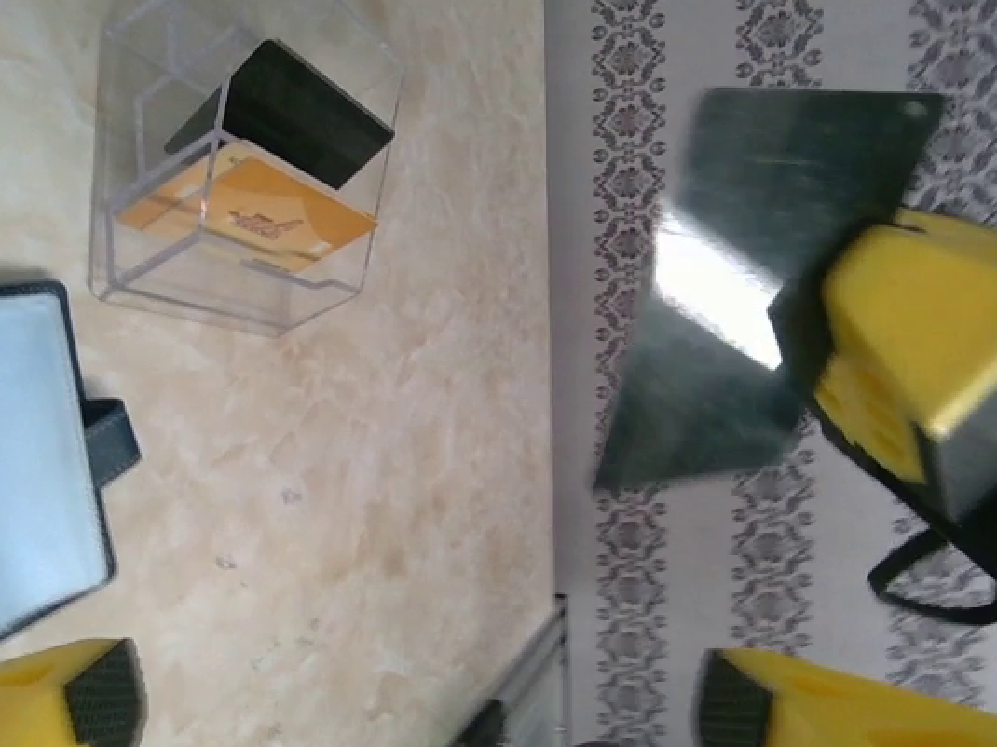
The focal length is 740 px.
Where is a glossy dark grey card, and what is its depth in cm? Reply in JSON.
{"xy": [742, 295], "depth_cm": 14.9}
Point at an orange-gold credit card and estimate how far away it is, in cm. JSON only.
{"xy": [248, 209], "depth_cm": 27.0}
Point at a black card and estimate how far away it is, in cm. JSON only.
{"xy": [295, 108], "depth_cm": 26.5}
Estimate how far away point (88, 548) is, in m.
0.234
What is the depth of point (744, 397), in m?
0.161
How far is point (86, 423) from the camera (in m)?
0.235
